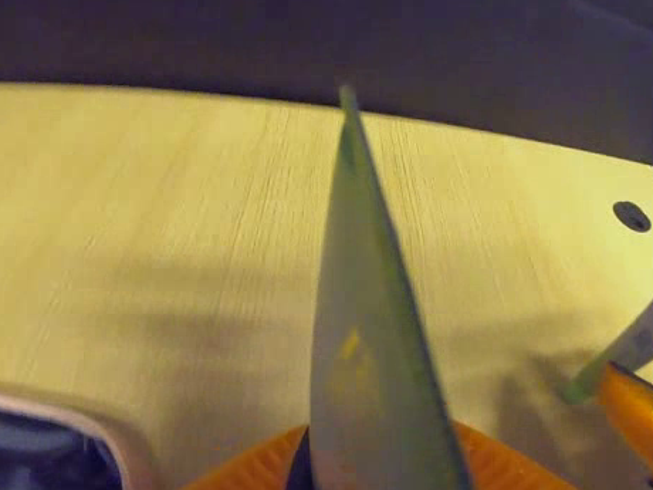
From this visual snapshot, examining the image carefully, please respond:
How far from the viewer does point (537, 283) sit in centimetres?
38.2

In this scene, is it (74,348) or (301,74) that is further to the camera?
(301,74)

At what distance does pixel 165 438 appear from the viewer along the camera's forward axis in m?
0.251

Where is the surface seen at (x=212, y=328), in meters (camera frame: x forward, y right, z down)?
(0.311, -0.082, 0.068)

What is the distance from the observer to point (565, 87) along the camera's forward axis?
426 mm

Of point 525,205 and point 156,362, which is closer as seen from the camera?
point 156,362

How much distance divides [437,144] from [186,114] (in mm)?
285

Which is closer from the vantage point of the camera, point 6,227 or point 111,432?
point 111,432

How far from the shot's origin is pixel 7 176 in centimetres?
38.0

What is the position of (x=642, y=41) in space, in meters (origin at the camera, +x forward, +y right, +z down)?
(0.346, 0.327, -0.241)

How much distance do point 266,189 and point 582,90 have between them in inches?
14.59

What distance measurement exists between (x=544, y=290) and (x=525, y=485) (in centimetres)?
32.4

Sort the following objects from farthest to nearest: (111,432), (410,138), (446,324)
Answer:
(410,138)
(446,324)
(111,432)

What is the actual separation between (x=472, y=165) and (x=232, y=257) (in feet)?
0.940

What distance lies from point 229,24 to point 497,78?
0.283 meters

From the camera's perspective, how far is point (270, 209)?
398mm

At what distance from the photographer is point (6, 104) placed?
45.5 centimetres

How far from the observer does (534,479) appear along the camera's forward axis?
9.4 cm

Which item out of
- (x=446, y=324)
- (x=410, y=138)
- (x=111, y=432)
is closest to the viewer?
(x=111, y=432)

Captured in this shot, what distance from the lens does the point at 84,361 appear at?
276 mm

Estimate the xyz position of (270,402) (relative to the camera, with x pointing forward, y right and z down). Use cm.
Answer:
(27.8, -3.8, 11.6)

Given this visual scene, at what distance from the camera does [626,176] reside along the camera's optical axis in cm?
51.3

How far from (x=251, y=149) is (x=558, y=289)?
1.100 ft
